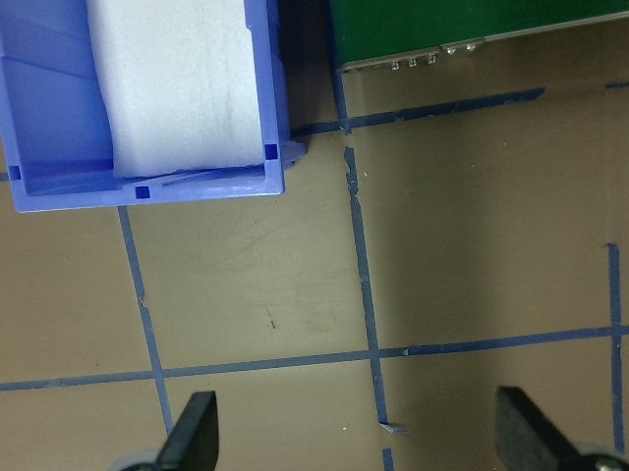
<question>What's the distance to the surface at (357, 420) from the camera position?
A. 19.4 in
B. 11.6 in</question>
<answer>A</answer>
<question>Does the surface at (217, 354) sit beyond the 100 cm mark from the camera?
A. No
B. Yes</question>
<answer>A</answer>
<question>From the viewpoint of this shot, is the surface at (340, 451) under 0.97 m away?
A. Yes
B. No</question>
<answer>A</answer>
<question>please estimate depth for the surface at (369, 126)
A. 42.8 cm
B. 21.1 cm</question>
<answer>A</answer>
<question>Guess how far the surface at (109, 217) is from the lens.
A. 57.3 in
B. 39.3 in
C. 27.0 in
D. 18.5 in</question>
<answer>D</answer>
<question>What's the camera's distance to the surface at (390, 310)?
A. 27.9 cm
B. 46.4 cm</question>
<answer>B</answer>
